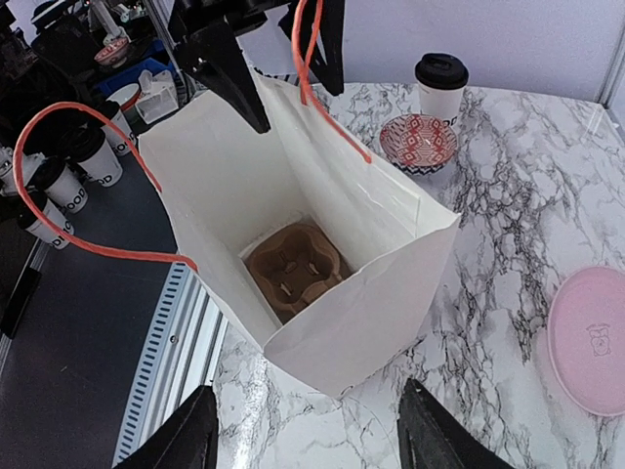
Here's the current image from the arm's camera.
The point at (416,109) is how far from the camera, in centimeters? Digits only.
59.3
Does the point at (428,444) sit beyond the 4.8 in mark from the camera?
No.
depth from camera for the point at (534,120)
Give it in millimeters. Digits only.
521
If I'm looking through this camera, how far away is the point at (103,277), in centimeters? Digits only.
52.0
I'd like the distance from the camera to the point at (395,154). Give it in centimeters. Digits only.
51.4
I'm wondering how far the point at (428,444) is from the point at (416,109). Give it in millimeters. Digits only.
625
